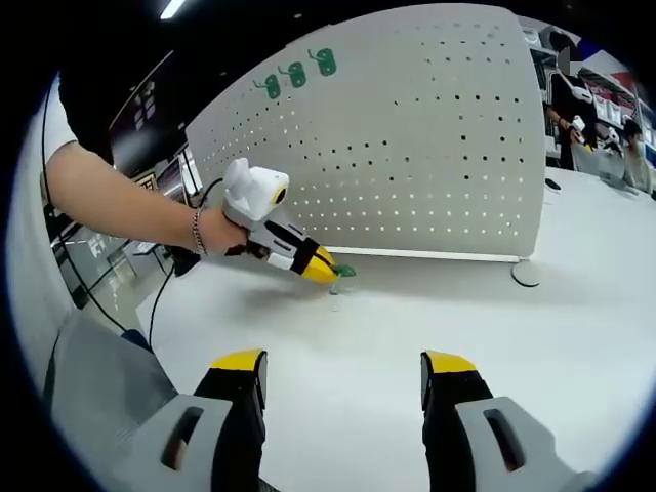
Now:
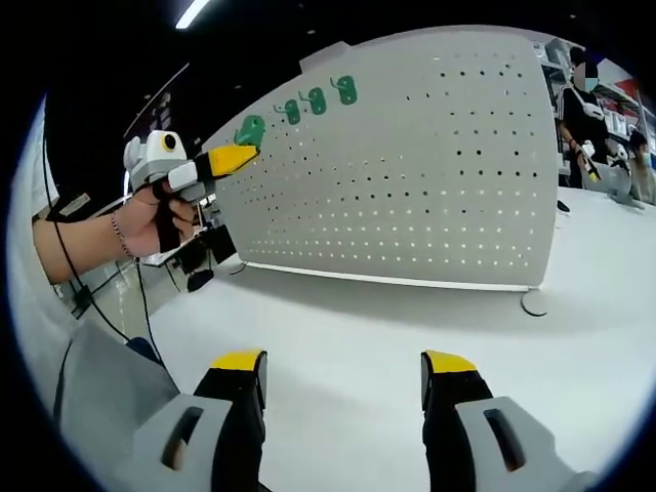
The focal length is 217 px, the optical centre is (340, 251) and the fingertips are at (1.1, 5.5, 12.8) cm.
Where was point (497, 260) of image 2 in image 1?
[485, 229]
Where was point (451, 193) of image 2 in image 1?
[433, 158]
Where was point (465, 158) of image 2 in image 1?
[447, 122]
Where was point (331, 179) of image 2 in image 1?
[311, 150]
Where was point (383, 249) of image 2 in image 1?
[366, 219]
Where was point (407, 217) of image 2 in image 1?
[388, 185]
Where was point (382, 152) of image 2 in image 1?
[363, 120]
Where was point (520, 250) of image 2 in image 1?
[508, 218]
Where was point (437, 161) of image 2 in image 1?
[418, 126]
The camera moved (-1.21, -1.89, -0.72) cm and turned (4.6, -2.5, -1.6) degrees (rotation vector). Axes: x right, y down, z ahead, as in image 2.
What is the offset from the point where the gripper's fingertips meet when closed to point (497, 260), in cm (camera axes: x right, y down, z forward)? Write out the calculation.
Same point in image 1: (485, 229)
Lens distortion: too large to triangulate
Estimated depth ≈ 25.5 cm
Right of the camera ≈ 22.8 cm
Down from the camera ≈ 1.3 cm
From the fingertips = (right, down, depth) − fingertips = (22.8, 1.3, 25.5) − (1.1, 5.5, 12.8) = (21.7, -4.2, 12.7) cm
Between the fingers? no
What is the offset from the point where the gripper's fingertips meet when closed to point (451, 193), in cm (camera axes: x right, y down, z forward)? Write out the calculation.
Same point in image 1: (433, 158)
Lens distortion: too large to triangulate
Estimated depth ≈ 24.9 cm
Right of the camera ≈ 14.5 cm
Down from the camera ≈ -7.6 cm
From the fingertips = (right, down, depth) − fingertips = (14.5, -7.6, 24.9) − (1.1, 5.5, 12.8) = (13.4, -13.1, 12.1) cm
Between the fingers? no
